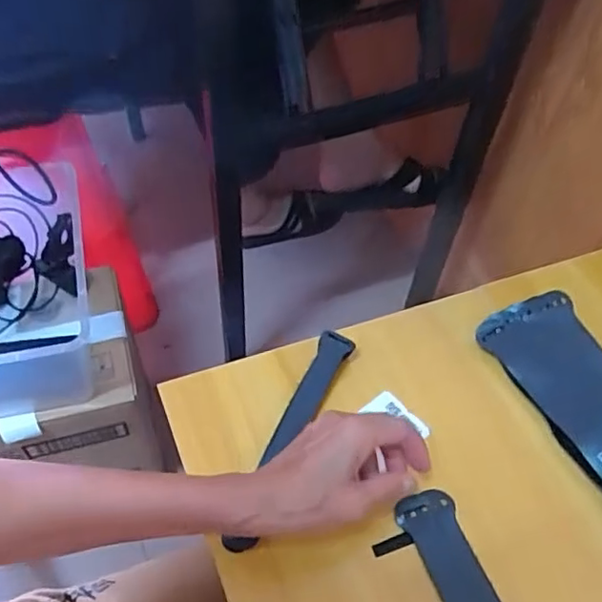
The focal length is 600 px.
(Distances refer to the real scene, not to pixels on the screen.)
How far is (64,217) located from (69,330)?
0.15 m

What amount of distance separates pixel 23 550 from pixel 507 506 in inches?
12.98

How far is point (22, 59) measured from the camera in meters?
0.70

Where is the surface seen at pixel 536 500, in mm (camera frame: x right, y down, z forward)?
(170, 148, 436)

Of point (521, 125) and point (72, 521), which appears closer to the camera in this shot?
point (72, 521)

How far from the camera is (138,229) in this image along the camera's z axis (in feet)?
4.12

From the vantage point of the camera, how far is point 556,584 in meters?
0.39

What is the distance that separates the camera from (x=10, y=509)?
310 millimetres

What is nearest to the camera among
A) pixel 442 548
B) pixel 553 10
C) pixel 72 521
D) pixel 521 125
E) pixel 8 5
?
pixel 72 521

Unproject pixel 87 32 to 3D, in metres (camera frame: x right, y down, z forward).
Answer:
(-0.237, -0.287, 0.681)

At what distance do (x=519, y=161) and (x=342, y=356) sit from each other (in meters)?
0.55

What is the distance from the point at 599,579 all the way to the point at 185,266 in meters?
1.02

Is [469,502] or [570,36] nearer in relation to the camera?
[469,502]

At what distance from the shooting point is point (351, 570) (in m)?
0.40

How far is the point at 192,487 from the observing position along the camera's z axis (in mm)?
339

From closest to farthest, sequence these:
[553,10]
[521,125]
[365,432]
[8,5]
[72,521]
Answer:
[72,521] < [365,432] < [8,5] < [553,10] < [521,125]

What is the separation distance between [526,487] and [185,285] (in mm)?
956

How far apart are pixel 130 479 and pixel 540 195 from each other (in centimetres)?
75.3

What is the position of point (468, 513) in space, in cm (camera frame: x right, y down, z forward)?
(11.9, 15.4, 42.3)

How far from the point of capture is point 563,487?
44.1 centimetres

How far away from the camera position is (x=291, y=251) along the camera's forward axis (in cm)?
134.1

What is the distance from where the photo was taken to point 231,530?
33.3 cm
